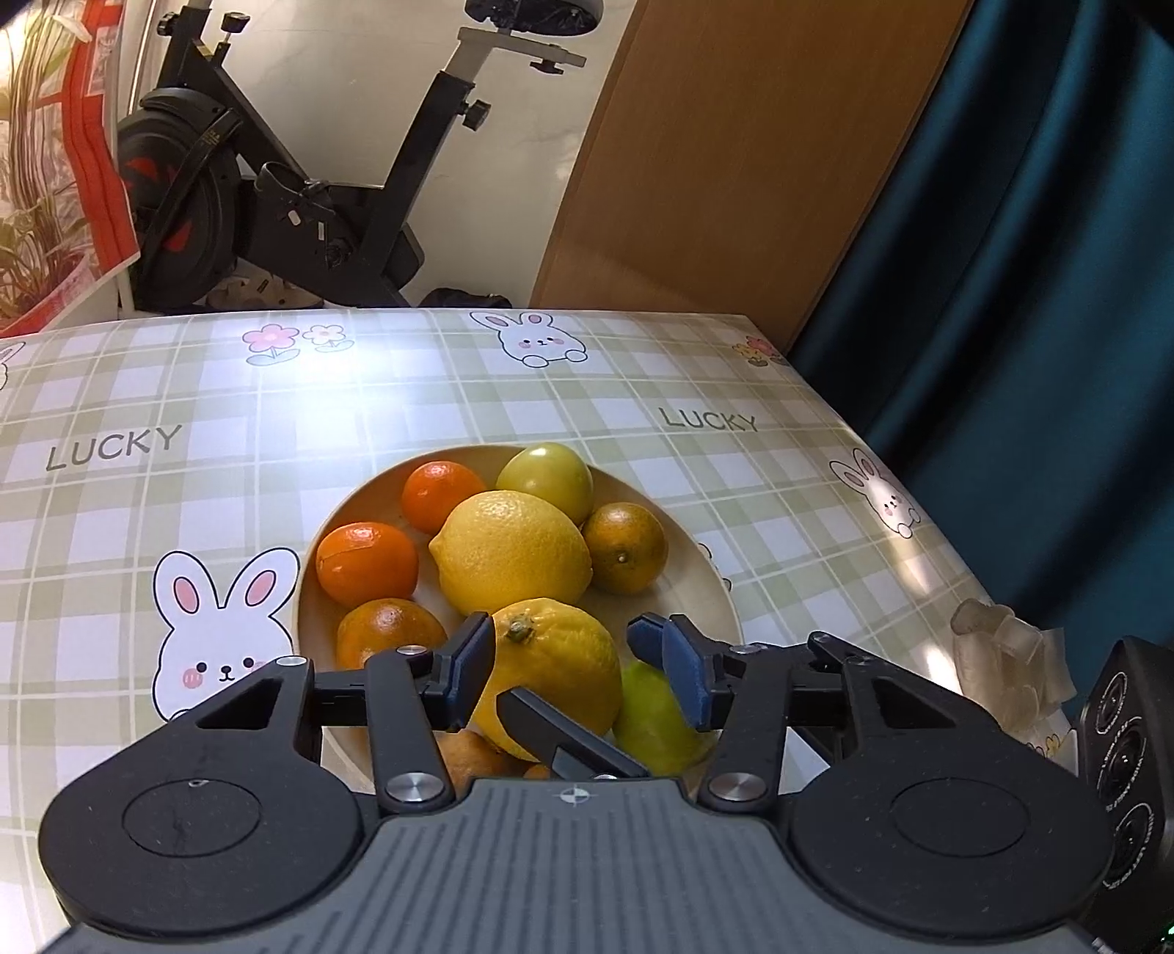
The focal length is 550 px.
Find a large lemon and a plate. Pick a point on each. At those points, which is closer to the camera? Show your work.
Large lemon: at (507, 548), depth ≈ 19.6 cm
Plate: at (690, 588), depth ≈ 25.9 cm
Depths: 19.6 < 25.9
Closer to the camera: large lemon
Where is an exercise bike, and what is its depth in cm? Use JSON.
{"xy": [344, 243], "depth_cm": 82.5}
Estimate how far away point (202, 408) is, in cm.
25.9
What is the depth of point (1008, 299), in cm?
37.3
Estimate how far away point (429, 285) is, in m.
1.19
